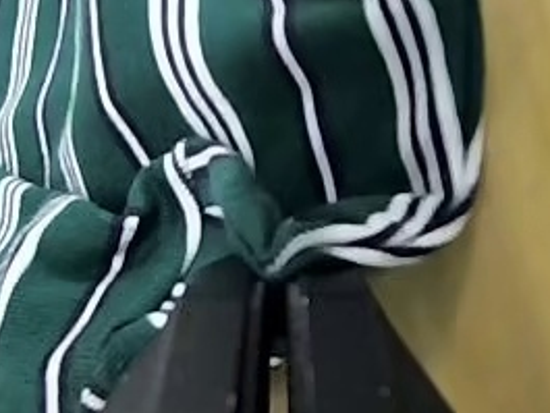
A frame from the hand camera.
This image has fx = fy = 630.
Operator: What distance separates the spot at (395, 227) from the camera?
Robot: Estimated at 9.0 cm.
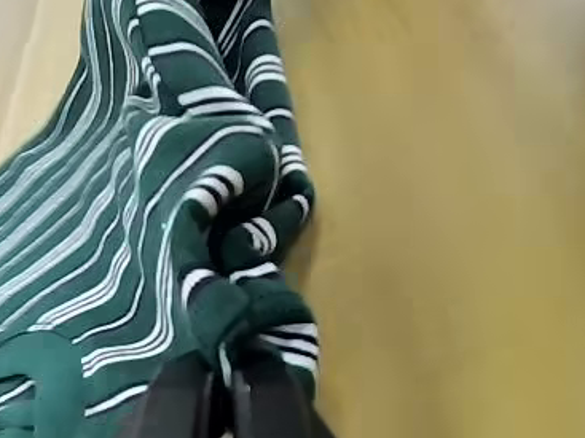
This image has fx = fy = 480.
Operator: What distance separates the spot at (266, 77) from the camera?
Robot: Estimated at 17.7 cm.
